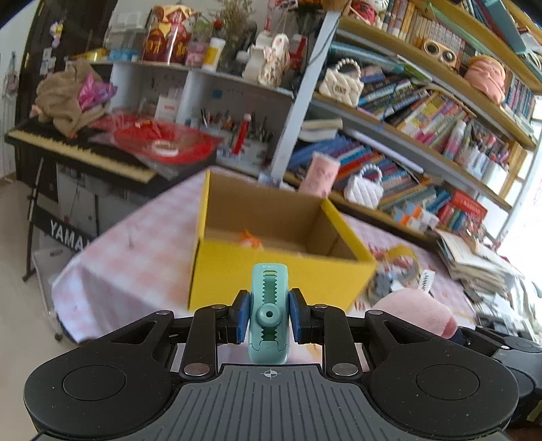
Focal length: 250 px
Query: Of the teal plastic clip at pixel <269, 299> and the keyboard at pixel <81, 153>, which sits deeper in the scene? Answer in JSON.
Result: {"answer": "keyboard"}
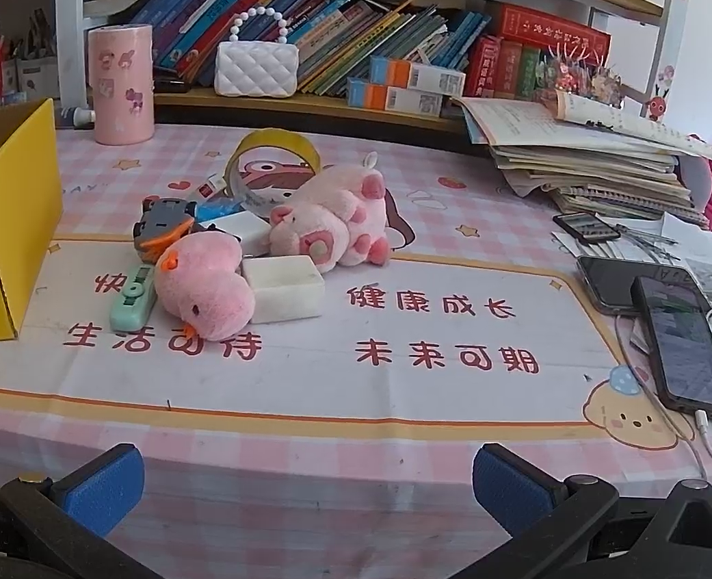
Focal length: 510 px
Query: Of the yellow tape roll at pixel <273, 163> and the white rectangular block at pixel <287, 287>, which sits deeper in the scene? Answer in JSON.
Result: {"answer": "yellow tape roll"}
